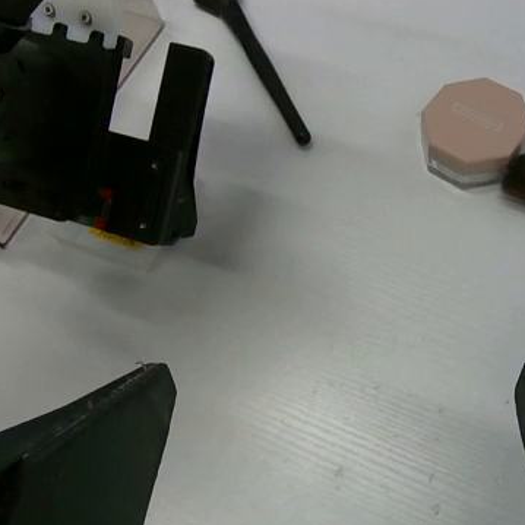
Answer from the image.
To centre the pink compact in the photo, should the camera be panned right or left?
A: left
B: right
Answer: B: right
Would pulling the pink compact to the left bring it closer to the centre of the photo?
A: yes
B: no
Answer: A: yes
